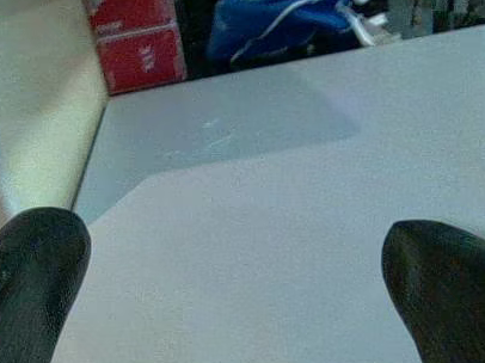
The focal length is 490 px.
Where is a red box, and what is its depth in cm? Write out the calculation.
Location: (142, 59)
Edge pixels: (103, 67), (181, 51)
Apparent span = √((181 - 103)² + (67 - 51)²) = 80 px
Real span ≈ 13.0 cm
Distance = focal length × real span / apparent span = 490 × 13.0 / 80 = 79.6 cm
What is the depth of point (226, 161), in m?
0.49
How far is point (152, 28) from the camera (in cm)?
77.8
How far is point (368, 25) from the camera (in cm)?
85.7
